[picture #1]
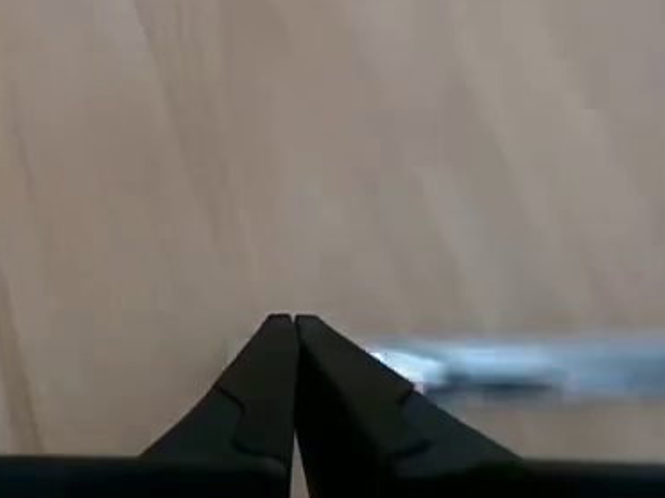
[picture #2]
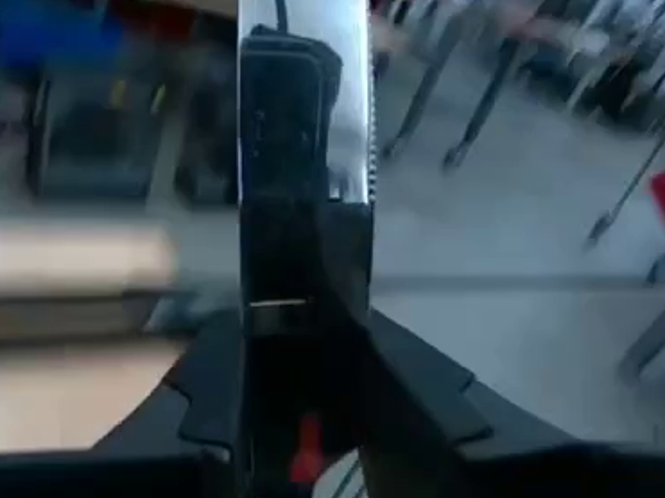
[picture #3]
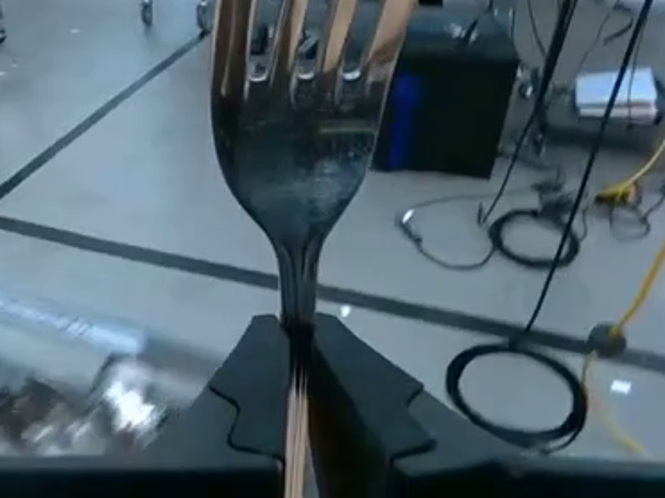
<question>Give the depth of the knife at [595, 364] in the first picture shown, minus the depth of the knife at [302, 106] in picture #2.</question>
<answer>5.2 cm</answer>
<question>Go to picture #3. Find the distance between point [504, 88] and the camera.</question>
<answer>209.1 cm</answer>
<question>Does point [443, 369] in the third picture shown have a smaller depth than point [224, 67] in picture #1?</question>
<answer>no</answer>
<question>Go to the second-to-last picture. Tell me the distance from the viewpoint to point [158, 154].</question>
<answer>227.0 cm</answer>
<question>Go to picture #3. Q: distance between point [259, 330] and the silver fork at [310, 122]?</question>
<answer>3.8 cm</answer>
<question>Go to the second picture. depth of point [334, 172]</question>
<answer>8.6 cm</answer>
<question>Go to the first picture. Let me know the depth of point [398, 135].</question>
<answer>14.5 cm</answer>
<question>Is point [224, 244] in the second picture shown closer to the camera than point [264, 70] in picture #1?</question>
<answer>no</answer>
